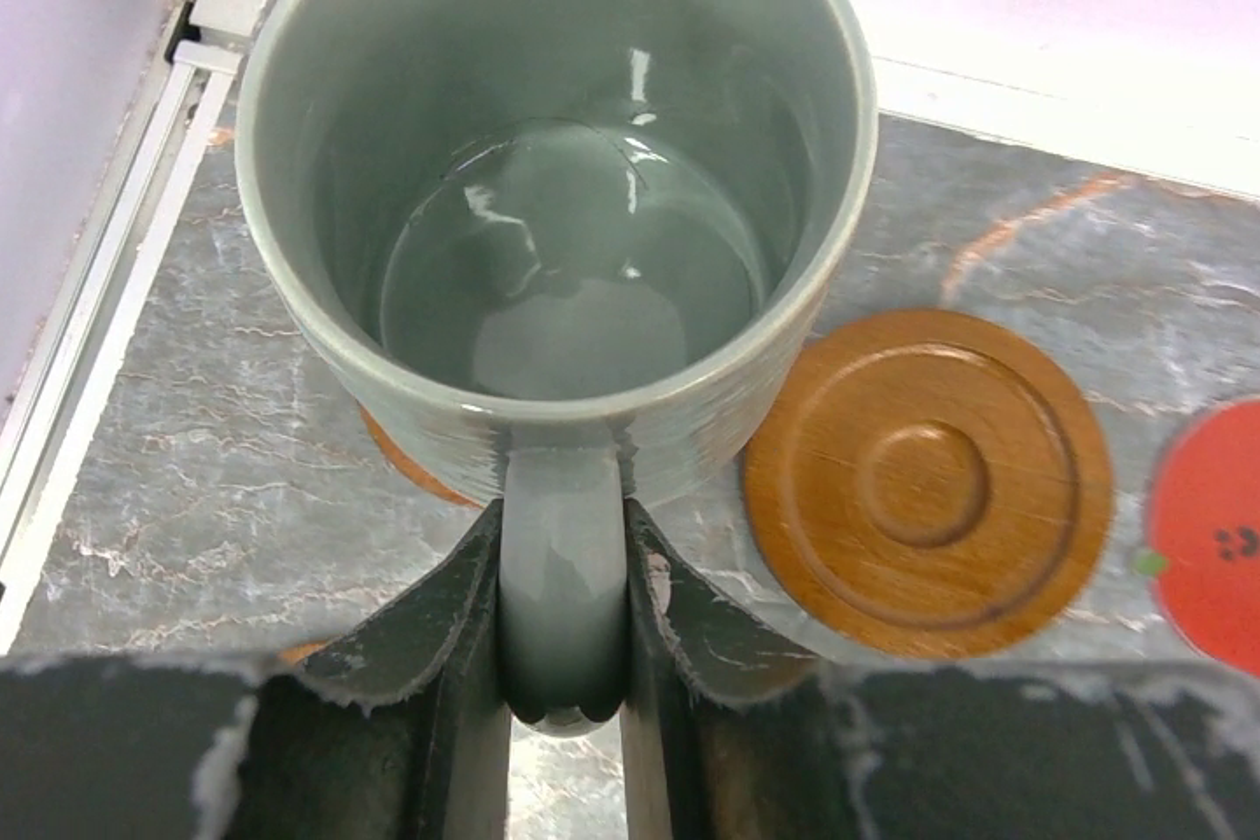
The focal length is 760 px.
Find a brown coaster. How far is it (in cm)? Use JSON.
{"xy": [926, 459], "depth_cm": 23.8}
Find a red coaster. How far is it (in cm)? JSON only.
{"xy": [1231, 476], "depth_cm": 23.2}
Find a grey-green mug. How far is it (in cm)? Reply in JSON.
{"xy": [555, 179], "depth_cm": 17.5}
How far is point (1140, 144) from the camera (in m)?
0.251
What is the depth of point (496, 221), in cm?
17.7
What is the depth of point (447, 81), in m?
0.155
